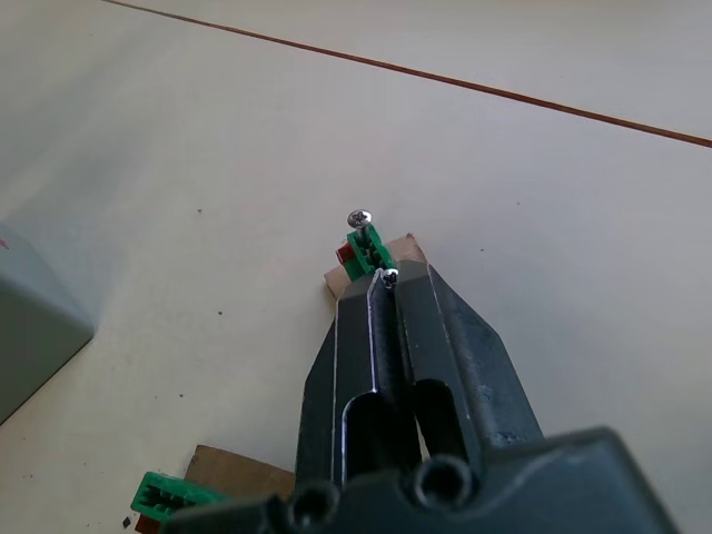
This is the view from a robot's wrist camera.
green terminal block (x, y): (x=365, y=244)
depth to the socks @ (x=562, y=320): not found
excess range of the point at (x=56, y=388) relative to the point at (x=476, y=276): 2.3 cm
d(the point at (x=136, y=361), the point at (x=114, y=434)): 2.3 cm
